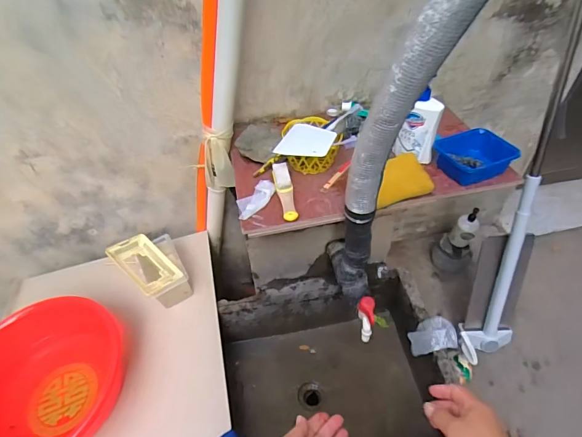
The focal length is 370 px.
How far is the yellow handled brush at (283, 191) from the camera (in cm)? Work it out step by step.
Edges: (277, 163), (292, 221)
Real size parallel to the image plane ≈ 12.7 cm
Size in the image = √((292 - 277)² + (221 - 163)²) = 60 px
Distance from the camera = focal length × real size / size in the image = 370 × 12.7 / 60 = 78.3 cm
